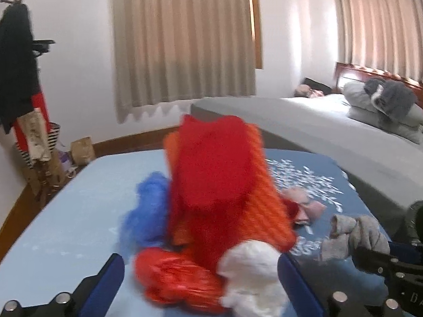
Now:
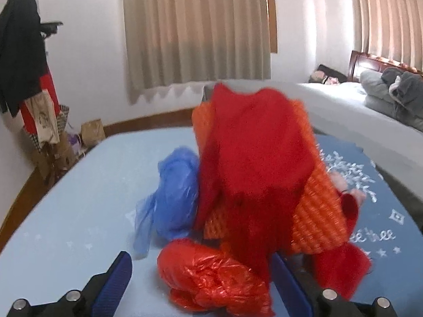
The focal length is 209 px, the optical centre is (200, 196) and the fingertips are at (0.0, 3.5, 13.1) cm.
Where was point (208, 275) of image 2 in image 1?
[171, 273]
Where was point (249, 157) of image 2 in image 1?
[205, 176]
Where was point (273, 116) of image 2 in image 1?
[228, 141]
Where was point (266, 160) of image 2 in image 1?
[218, 178]
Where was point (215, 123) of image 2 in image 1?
[180, 149]
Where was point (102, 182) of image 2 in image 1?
[91, 199]
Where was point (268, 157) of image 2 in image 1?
[220, 176]
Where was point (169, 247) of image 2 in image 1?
[142, 252]
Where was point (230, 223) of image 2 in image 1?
[192, 232]
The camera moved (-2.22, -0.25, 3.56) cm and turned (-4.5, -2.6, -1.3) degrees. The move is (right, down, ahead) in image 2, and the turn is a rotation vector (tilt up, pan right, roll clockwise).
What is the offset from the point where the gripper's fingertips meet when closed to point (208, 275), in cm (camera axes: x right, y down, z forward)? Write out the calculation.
In image 1: (171, 273)
Lens distortion: too large to triangulate
Depth ≈ 12.1 cm
Right of the camera ≈ 0.5 cm
Down from the camera ≈ 4.8 cm
From the fingertips = (right, down, depth) - fingertips = (0.5, 4.8, 12.1) - (0.0, 3.5, 13.1) = (0.5, 1.3, -1.0) cm
If I closed now, would that point be between the fingertips? maybe
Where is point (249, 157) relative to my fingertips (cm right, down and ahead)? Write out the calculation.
In image 1: (205, 176)
Lens distortion: small
Without the rotation = (205, 176) rotated by (4.5, 2.6, 1.3) degrees = (215, 159)
Parallax in x = 215 - 249 = -34 px
Pixels from centre = 215 - 200 = 15 px
Depth = (focal length * move right - pixels from centre * move ahead) / parallax = (209 * (-2.22) - 15 * 3.56) / (-34) = (-463.98 - 53.4) / (-34) = -517.38 / (-34) = 15.2 cm
Right of the camera ≈ 3.7 cm
Down from the camera ≈ -3.0 cm
From the fingertips = (right, down, depth) - fingertips = (3.7, -3.0, 15.2) - (0.0, 3.5, 13.1) = (3.7, -6.5, 2.1) cm
If I closed now, would that point be between the fingertips? no
